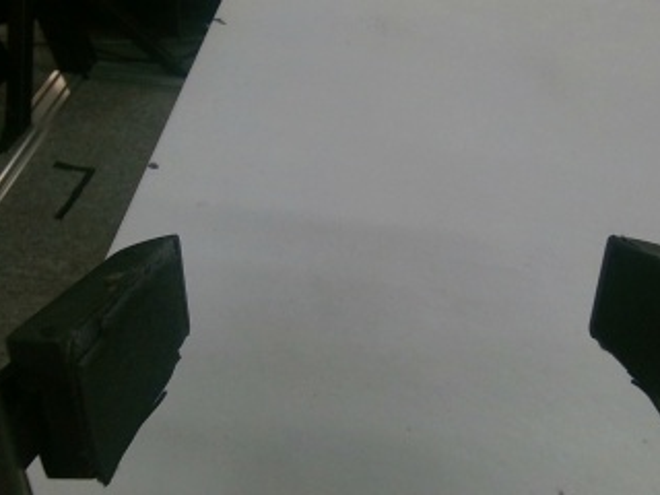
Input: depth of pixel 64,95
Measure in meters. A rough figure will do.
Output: 1.27 meters
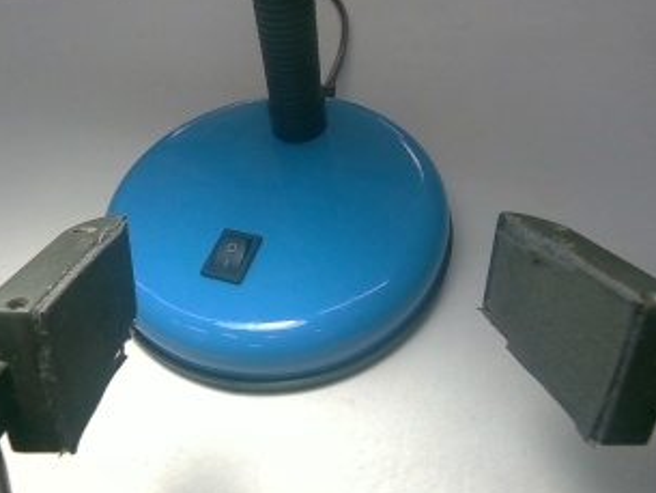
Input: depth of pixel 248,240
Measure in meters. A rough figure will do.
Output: 0.16 meters
